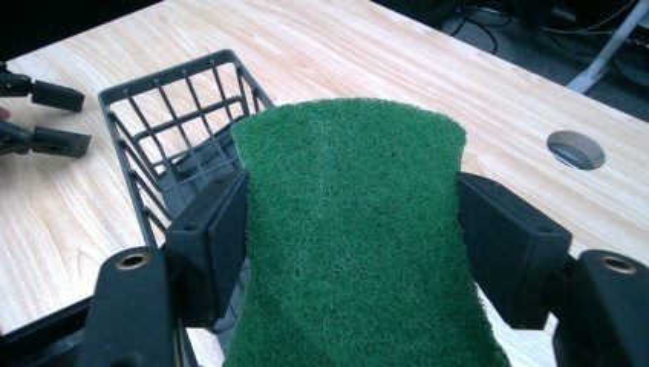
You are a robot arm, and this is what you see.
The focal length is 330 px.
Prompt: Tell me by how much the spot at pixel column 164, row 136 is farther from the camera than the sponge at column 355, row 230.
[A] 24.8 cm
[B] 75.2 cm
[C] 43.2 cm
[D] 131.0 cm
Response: A

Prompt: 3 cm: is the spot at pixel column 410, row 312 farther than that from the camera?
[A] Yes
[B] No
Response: A

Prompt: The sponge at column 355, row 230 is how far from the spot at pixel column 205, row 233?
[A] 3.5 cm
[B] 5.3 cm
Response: A

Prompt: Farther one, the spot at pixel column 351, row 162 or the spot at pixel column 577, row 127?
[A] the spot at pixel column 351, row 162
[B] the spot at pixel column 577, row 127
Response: B

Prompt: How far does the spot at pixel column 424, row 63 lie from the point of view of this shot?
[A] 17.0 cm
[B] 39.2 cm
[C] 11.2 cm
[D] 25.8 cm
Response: B

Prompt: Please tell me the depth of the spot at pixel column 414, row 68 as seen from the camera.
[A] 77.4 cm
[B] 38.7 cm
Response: B

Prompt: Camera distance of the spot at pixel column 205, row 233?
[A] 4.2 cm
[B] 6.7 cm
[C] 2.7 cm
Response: B

